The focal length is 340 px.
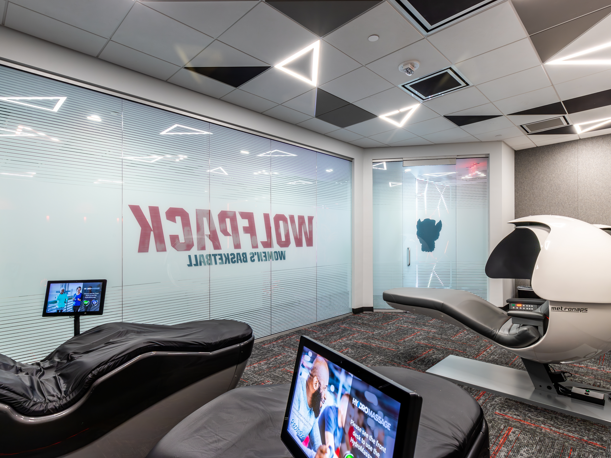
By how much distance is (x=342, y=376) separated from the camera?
0.77 metres

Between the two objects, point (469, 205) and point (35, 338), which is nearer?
point (35, 338)

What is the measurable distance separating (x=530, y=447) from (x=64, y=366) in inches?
102

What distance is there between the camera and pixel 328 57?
2.89 meters

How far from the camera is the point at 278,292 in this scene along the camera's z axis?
442 cm

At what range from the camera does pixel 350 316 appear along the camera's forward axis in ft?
17.6

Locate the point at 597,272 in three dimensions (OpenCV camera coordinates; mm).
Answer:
(1883, 280, 2145)

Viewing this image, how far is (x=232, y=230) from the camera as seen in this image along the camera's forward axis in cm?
393

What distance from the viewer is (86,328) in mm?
2855

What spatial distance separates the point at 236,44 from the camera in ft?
8.88

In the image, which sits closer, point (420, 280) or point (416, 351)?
point (416, 351)

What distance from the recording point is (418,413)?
585 mm

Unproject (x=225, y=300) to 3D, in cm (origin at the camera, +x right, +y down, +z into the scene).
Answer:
(-90, 80, 386)

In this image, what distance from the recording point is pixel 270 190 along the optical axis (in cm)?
437

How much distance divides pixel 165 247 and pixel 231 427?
255 centimetres

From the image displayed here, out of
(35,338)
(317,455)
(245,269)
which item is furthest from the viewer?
(245,269)

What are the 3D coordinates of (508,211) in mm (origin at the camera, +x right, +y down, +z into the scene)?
(3422, -303, 5637)

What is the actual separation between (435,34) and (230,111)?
2329 millimetres

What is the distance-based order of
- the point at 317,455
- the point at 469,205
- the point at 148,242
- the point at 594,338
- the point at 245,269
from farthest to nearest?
the point at 469,205
the point at 245,269
the point at 148,242
the point at 594,338
the point at 317,455

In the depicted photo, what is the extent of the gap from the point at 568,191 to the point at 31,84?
701 centimetres

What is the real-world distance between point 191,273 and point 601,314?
3.40 metres

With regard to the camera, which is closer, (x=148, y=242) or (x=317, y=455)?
(x=317, y=455)

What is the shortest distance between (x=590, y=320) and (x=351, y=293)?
363 cm
